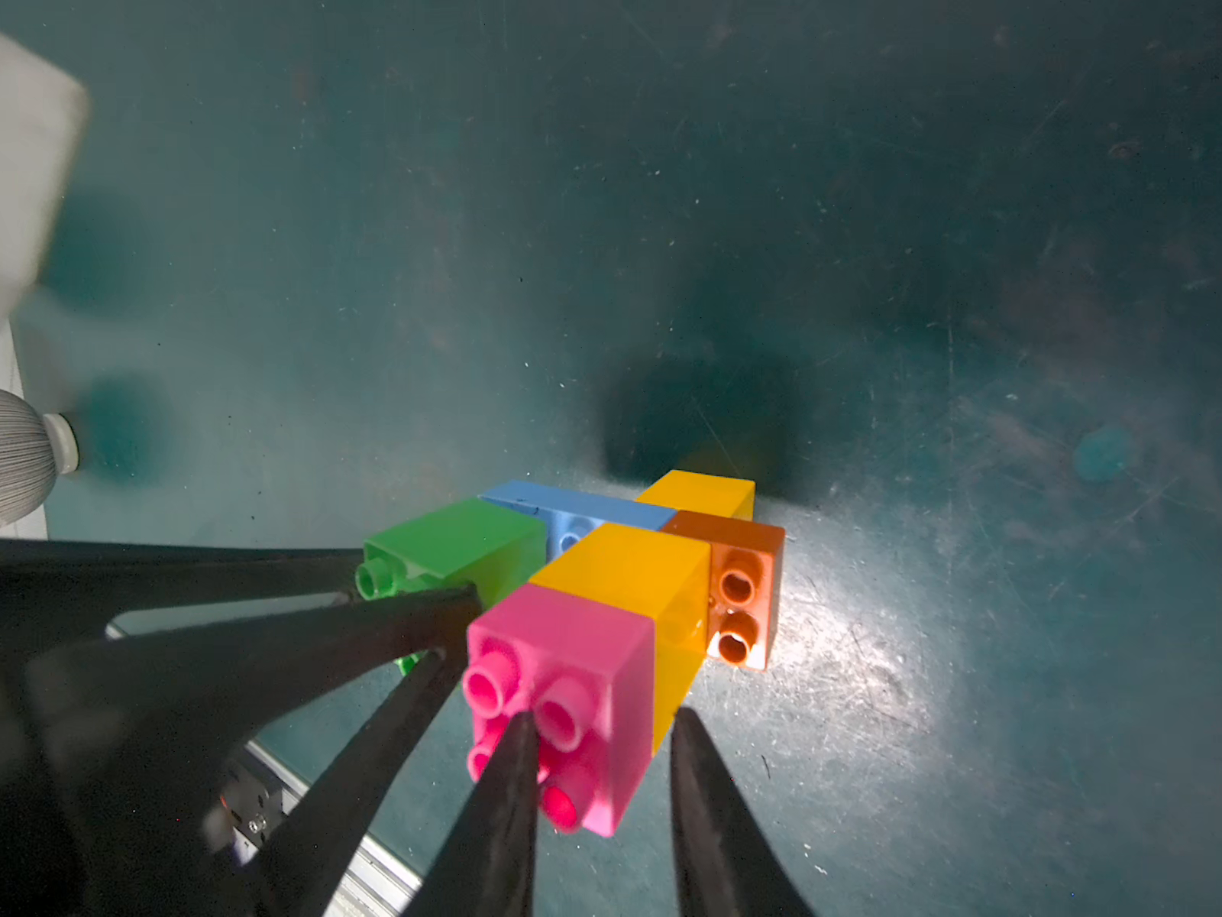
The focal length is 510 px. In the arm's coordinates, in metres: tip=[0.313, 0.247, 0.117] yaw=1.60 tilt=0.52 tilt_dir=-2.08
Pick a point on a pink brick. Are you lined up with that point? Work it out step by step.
Pink brick: pixel (562, 654)
Spot straight below the gripper: (591, 745)
Gap right in the picture ≈ -0.002 m
Gap up in the picture ≈ 0.020 m
Picture right, in the arm's axes = (cos(yaw), sin(yaw)) = (cos(1.60), sin(1.60)) = (-0.029, 1.000)
Picture up, in the arm's axes = (-sin(yaw), cos(yaw)) = (-1.000, -0.029)
Move = gap right × picture right + gap up × picture up = -0.002 × (-0.029, 1.000) + 0.020 × (-1.000, -0.029) = (-0.020, -0.003) m
New position = tip + move = (0.313, 0.247) + (-0.020, -0.003) = (0.293, 0.244) m
Distance to move = √((-0.020)² + (-0.003)²) = 0.02022 m
Lined up (within 0.02 m)? 0.02022 ≥ 0.02, so no
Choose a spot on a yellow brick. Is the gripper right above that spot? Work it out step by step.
Yellow brick: pixel (638, 571)
Spot straight below the gripper: (591, 745)
Gap right in the picture ≈ 0.000 m
Gap up in the picture ≈ 0.022 m
Picture right, in the arm's axes = (cos(yaw), sin(yaw)) = (cos(1.60), sin(1.60)) = (-0.029, 1.000)
Picture up, in the arm's axes = (-sin(yaw), cos(yaw)) = (-1.000, -0.029)
Move = gap right × picture right + gap up × picture up = 0.000 × (-0.029, 1.000) + 0.022 × (-1.000, -0.029) = (-0.022, -0.001) m
New position = tip + move = (0.313, 0.247) + (-0.022, -0.001) = (0.291, 0.246) m
Distance to move = √((-0.022)² + (-0.001)²) = 0.022 m
Lined up (within 0.02 m)? 0.022 ≥ 0.02, so no
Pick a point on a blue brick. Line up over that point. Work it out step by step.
Blue brick: pixel (573, 513)
Spot straight below the gripper: (591, 745)
Gap right in the picture ≈ -0.030 m
Gap up in the picture ≈ 0.023 m
Picture right, in the arm's axes = (cos(yaw), sin(yaw)) = (cos(1.60), sin(1.60)) = (-0.029, 1.000)
Picture up, in the arm's axes = (-sin(yaw), cos(yaw)) = (-1.000, -0.029)
Move = gap right × picture right + gap up × picture up = -0.030 × (-0.029, 1.000) + 0.023 × (-1.000, -0.029) = (-0.022, -0.031) m
New position = tip + move = (0.313, 0.247) + (-0.022, -0.031) = (0.291, 0.216) m
Distance to move = √((-0.022)² + (-0.031)²) = 0.038 m
Lined up already (within 0.02 m)? 0.038 ≥ 0.02, so no
